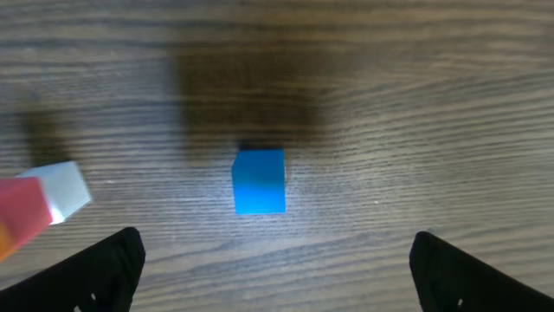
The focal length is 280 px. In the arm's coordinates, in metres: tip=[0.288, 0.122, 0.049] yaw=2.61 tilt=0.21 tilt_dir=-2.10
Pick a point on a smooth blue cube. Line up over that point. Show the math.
Smooth blue cube: at (258, 165)
Going straight down, the gripper lands at: (277, 196)
Gap right in the picture ≈ -0.010 m
Gap up in the picture ≈ 0.015 m
Picture right, in the arm's axes = (cos(yaw), sin(yaw)) = (cos(2.61), sin(2.61)) = (-0.862, 0.507)
Picture up, in the arm's axes = (-sin(yaw), cos(yaw)) = (-0.507, -0.862)
Move = gap right × picture right + gap up × picture up = -0.010 × (-0.862, 0.507) + 0.015 × (-0.507, -0.862) = (0.001, -0.018) m
New position = tip + move = (0.288, 0.122) + (0.001, -0.018) = (0.289, 0.104) m
Length of the move = √(0.001² + (-0.018)²) = 0.018 m
Lined up before the move (within 0.02 m)? 0.018 < 0.02, so yes
